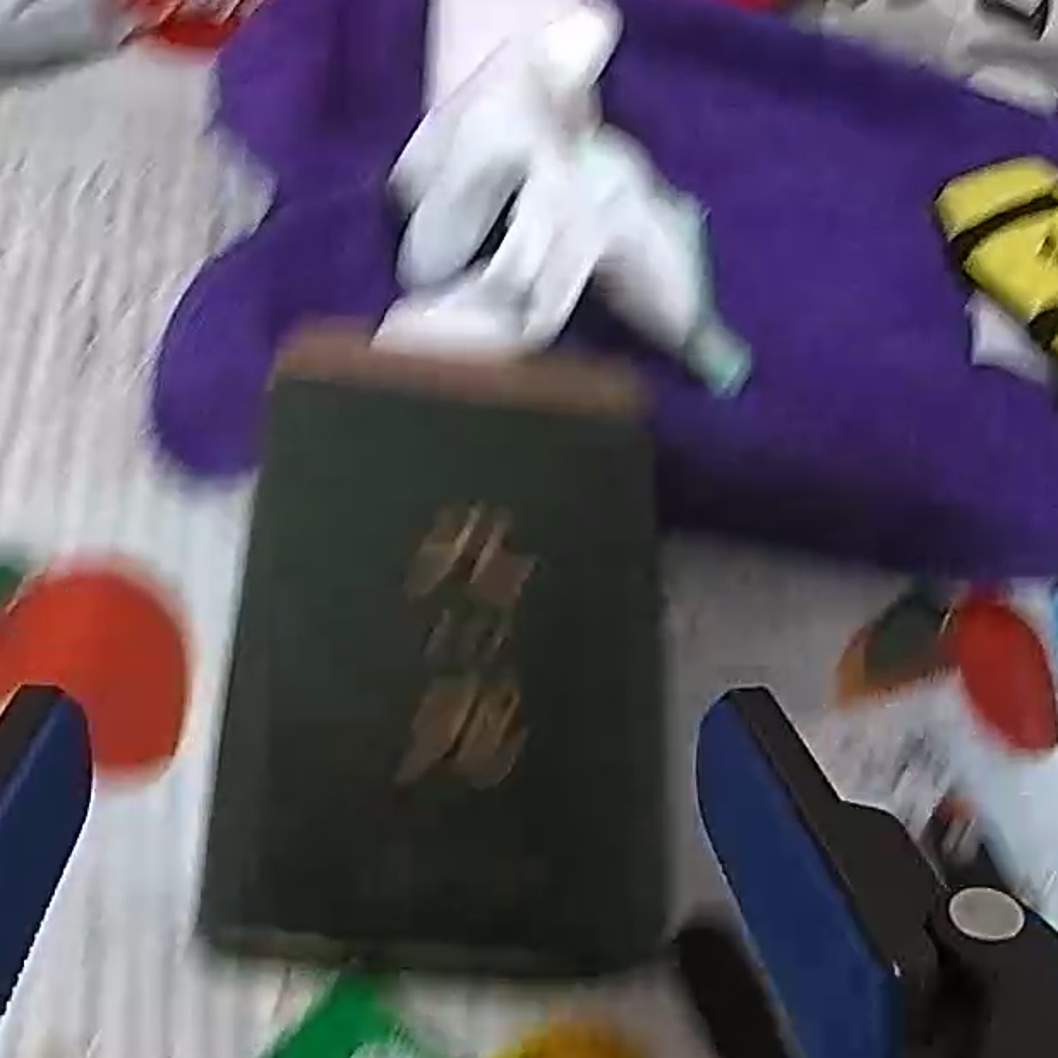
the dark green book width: 7 centimeters
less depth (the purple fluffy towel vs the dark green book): The dark green book
